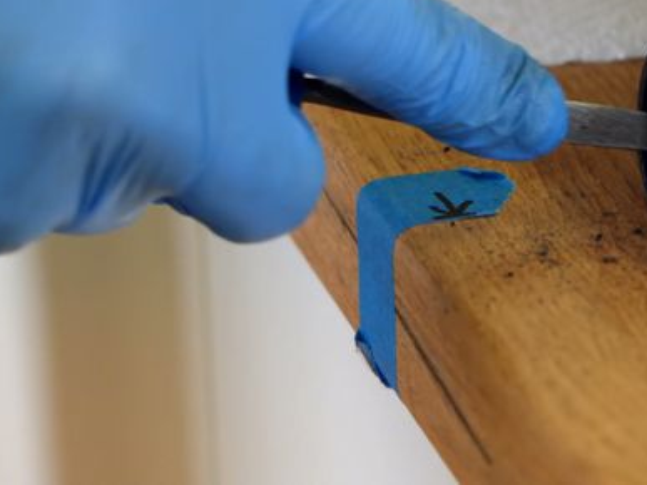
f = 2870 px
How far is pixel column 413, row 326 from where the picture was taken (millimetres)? 575 mm, roughly.
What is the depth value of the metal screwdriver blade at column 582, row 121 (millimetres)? Depth: 582 mm.
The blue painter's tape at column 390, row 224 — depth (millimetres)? I'd estimate 585 mm.
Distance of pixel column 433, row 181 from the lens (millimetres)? 601 mm.
